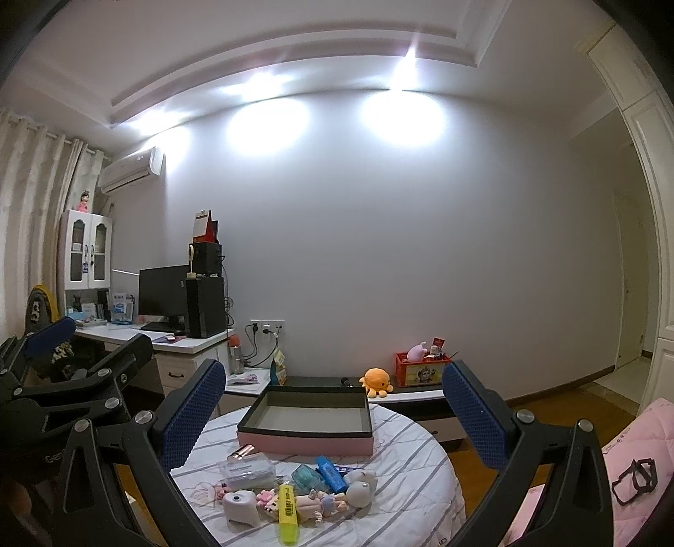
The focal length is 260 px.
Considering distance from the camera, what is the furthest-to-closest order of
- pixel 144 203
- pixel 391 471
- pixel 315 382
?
1. pixel 144 203
2. pixel 315 382
3. pixel 391 471

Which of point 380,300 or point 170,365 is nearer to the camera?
point 170,365

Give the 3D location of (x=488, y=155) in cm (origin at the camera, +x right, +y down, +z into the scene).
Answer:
(123.6, -105.3, 157.0)

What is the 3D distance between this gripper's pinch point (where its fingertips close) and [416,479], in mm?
391

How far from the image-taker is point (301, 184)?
1678mm

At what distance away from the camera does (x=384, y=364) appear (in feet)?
5.464

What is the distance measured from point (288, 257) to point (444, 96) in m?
1.874

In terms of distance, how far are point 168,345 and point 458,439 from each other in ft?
5.875

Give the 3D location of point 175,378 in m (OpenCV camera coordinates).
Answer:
(-0.877, 0.502, 1.208)

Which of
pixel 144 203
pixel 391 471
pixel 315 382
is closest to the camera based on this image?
pixel 391 471

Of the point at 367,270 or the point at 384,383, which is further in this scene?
the point at 367,270

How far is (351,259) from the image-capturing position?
1665 mm

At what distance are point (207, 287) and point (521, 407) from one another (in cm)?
250.9

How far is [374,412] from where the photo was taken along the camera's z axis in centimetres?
61.6

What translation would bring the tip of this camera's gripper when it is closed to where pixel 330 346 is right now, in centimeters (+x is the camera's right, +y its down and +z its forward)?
(-1.2, 34.1, 155.9)

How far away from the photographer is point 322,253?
1.677 meters

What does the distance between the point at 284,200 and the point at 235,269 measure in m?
0.582

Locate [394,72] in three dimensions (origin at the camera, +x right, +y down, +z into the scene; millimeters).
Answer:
(472, -1614, 1394)

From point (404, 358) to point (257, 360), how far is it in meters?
0.994

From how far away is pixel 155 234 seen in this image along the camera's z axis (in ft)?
5.867

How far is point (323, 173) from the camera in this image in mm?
1666

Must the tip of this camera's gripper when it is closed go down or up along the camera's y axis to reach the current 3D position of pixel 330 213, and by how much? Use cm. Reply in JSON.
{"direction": "up", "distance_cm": 53.3}

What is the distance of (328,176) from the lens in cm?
166.3

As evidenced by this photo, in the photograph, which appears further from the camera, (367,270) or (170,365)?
(367,270)

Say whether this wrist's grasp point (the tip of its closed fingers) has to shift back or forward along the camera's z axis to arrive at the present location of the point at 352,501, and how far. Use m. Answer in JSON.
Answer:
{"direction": "forward", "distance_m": 0.162}

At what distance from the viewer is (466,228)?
160.5 cm

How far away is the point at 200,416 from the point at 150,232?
2333 mm
